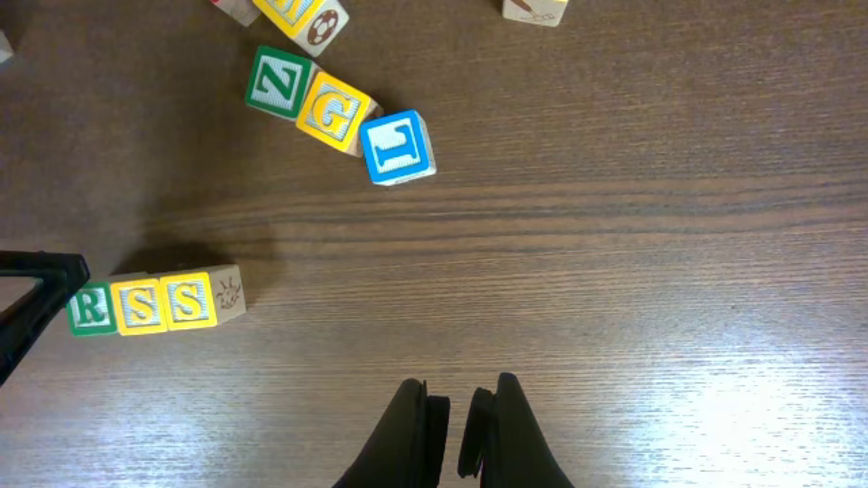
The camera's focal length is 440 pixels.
Operator: If I'm looking into the lens and want the yellow-faced cube at (137, 300) moved next to the green-and-white-faced small wooden cube at (285, 72), do I move it to my right or left?
Robot: left
Operator: Sweeping across the picture rightward, which of the yellow-faced cube at (137, 300) or the green-and-white-faced small wooden cube at (285, 72) gets touched first?
Robot: the yellow-faced cube
